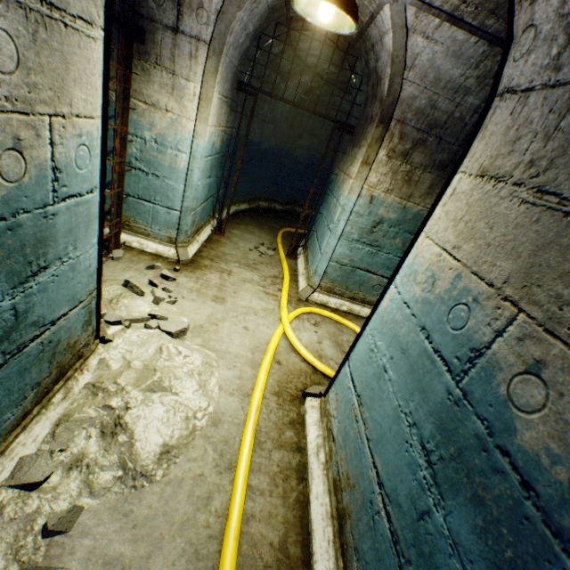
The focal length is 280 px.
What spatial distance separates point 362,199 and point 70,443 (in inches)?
129

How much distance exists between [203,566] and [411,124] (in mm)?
3748

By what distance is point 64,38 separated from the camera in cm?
101

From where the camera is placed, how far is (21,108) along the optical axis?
0.94 meters

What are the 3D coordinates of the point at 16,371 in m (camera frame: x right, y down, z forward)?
(-1.21, 0.39, 1.29)

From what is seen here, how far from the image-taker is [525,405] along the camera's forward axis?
2.62 feet

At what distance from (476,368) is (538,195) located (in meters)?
0.62

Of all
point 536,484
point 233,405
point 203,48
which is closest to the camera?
point 536,484

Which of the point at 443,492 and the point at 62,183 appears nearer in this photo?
the point at 443,492

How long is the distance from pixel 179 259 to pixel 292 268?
179 centimetres

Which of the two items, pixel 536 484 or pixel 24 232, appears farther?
pixel 24 232

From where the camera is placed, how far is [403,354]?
1.40m

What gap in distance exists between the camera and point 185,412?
1889mm

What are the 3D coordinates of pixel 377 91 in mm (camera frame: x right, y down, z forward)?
(1015, -2133, 3139)

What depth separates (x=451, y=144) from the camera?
2994 mm

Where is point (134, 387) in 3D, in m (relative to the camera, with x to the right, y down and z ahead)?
(-1.01, 0.69, 1.91)

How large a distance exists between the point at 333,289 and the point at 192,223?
205 cm

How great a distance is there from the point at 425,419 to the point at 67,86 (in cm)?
190

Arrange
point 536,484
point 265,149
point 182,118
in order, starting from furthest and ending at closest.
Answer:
point 265,149, point 182,118, point 536,484

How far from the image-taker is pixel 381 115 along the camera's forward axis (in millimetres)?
2943

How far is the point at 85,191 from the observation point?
4.52 feet

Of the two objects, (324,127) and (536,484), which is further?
(324,127)

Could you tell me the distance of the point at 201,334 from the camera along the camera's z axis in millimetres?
2648
